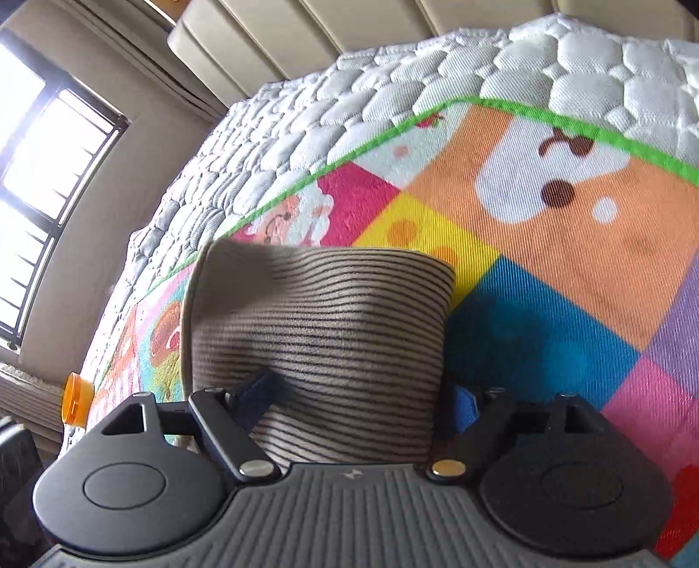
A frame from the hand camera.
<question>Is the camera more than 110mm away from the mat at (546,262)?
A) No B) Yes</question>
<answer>B</answer>
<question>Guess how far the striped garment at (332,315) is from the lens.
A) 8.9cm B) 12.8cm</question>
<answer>B</answer>
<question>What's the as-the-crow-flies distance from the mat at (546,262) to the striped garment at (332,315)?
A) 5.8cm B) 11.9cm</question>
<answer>B</answer>
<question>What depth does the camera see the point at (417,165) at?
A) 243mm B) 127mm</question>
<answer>A</answer>
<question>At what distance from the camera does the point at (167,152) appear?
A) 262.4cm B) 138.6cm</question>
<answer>B</answer>
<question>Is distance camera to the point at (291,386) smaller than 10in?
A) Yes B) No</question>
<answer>A</answer>
